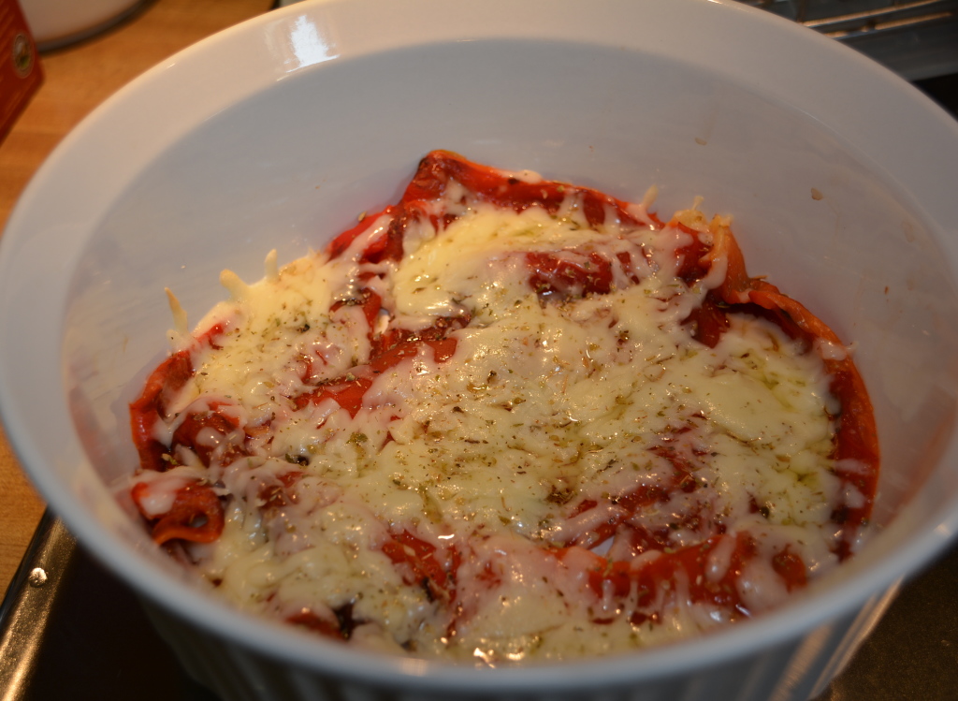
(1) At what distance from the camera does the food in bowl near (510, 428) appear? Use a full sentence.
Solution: Looking through the camera, the food in bowl near (510, 428) is about 26.5 cm away.
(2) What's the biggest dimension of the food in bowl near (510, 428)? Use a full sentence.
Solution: In the real world, the longest dimension of the food in bowl near (510, 428) is about 17.5 cm.
